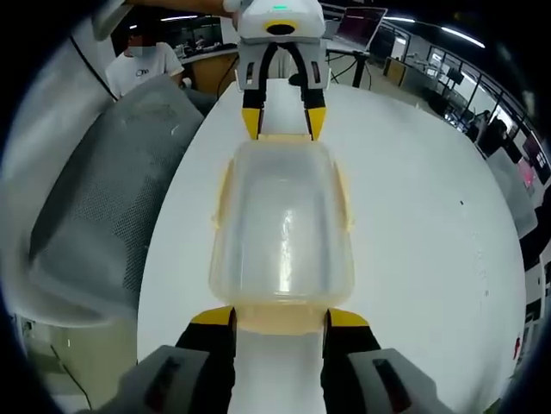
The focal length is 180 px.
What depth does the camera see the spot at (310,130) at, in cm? I'd say 19.1 cm.
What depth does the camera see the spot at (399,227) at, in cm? I'd say 22.1 cm.
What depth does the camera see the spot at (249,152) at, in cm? I'd say 20.7 cm.
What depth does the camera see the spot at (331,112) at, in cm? I'd say 36.3 cm.
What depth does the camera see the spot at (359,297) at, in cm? I'd say 17.9 cm.
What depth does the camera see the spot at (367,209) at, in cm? I'd say 23.5 cm.
